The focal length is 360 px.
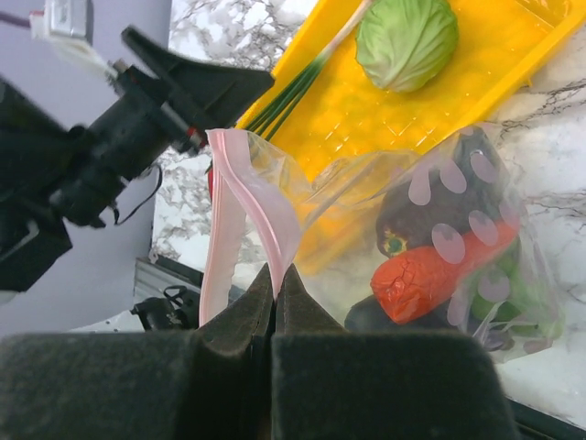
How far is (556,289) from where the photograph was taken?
13.19 inches

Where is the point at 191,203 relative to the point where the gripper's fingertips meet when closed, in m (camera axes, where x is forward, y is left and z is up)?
(0.558, 0.198, 0.057)

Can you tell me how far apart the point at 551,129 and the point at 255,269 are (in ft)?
1.429

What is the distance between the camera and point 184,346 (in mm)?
34

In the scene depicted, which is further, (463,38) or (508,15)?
(463,38)

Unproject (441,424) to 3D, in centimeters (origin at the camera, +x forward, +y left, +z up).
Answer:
(2.9, -1.2, -1.6)

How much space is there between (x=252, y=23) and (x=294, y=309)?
617mm

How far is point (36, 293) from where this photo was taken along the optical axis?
697 mm

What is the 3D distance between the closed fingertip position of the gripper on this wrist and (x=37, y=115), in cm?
21.4

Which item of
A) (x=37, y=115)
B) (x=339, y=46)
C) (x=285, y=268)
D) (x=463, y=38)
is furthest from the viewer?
(x=339, y=46)

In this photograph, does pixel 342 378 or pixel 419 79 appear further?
pixel 419 79

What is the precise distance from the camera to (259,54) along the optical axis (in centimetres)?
58.4

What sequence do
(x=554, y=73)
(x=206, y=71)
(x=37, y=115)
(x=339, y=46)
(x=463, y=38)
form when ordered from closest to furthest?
1. (x=37, y=115)
2. (x=206, y=71)
3. (x=554, y=73)
4. (x=463, y=38)
5. (x=339, y=46)

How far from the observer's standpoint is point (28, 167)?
250mm

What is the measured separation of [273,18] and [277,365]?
62.8 centimetres

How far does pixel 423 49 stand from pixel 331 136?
172 millimetres

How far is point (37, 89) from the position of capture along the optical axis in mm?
644

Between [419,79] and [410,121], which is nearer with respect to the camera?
[419,79]

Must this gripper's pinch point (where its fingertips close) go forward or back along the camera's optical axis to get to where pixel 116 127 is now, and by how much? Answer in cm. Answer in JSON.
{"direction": "forward", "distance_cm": 13.9}

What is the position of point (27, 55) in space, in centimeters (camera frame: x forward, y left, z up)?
(62.7, 47.4, 29.3)

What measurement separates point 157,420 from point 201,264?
68.2 centimetres

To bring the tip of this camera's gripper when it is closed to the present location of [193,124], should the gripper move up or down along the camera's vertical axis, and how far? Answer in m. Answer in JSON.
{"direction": "up", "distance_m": 0.098}

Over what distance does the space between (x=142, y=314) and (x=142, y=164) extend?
325mm

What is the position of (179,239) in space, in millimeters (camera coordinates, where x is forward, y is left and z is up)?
(735, 236, -36)

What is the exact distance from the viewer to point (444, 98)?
396 mm

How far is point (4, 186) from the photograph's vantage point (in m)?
0.253

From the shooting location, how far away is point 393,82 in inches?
14.49
